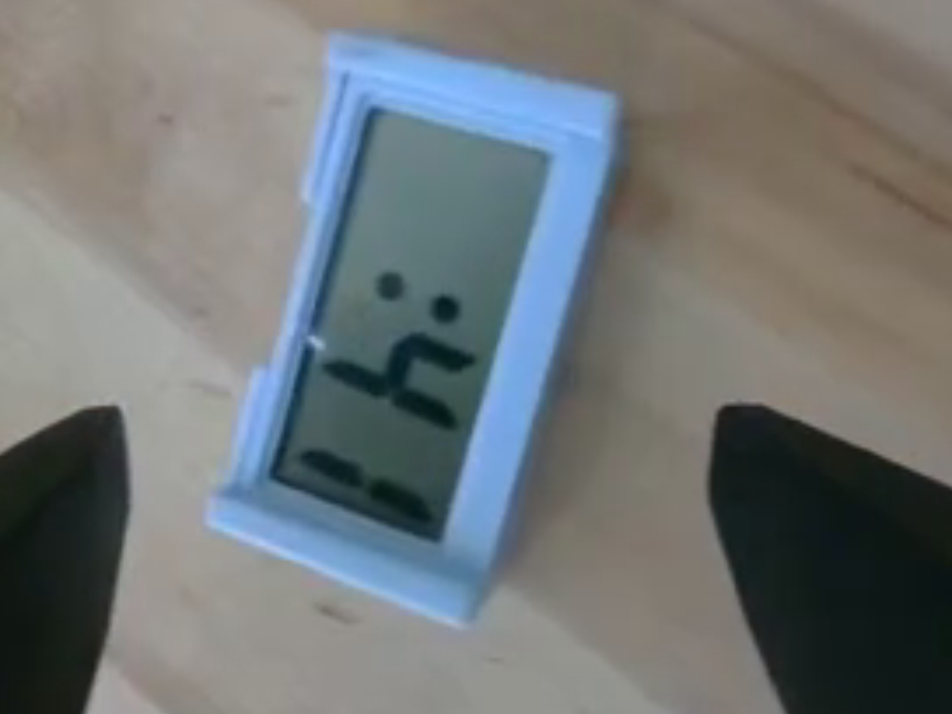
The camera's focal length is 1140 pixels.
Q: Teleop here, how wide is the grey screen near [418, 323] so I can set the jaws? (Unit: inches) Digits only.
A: 0.9
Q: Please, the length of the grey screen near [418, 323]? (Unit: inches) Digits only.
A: 1.8
